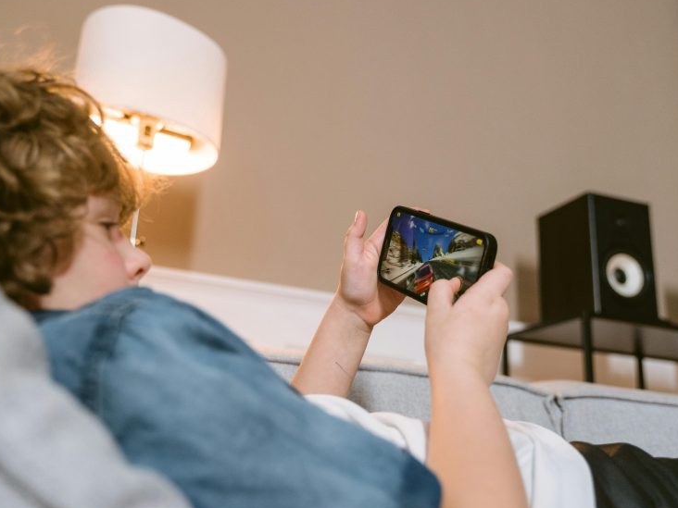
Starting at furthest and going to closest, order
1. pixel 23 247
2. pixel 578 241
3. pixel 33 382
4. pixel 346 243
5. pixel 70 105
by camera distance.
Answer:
pixel 578 241
pixel 346 243
pixel 70 105
pixel 23 247
pixel 33 382

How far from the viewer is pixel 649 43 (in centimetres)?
278

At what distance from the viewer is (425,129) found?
2259mm

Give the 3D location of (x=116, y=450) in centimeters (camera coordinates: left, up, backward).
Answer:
(12, -11, -40)

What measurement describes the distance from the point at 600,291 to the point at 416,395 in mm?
1069

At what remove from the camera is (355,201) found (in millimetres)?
2098

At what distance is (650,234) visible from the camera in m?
2.10

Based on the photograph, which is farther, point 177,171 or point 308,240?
point 308,240

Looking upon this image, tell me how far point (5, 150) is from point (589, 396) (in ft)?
3.06

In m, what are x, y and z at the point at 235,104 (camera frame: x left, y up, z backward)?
(0.28, 0.41, -2.01)

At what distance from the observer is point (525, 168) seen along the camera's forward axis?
7.87 feet

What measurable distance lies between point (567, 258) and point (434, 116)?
1.97 ft

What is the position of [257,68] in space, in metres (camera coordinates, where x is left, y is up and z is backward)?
(0.23, 0.52, -2.06)

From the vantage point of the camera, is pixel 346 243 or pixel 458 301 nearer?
pixel 458 301

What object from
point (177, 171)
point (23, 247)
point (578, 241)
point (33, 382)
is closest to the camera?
point (33, 382)

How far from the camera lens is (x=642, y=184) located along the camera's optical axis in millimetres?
2602

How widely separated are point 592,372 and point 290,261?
82 centimetres

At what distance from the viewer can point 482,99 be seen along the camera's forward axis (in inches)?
93.9

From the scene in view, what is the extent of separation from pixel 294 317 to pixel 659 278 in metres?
1.33

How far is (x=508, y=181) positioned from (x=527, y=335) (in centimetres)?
51

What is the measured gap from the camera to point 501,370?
214 centimetres

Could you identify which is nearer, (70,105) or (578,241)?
(70,105)

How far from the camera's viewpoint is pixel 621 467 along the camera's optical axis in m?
0.76
